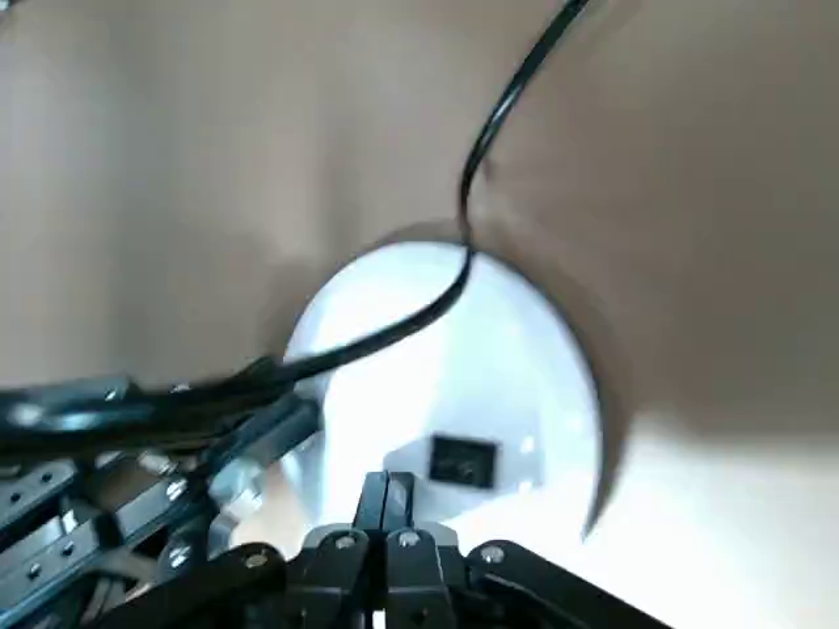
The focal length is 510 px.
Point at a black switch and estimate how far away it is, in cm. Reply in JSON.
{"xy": [463, 461], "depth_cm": 17.9}
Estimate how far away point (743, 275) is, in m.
0.15
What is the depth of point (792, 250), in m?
0.15
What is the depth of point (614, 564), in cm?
16.9
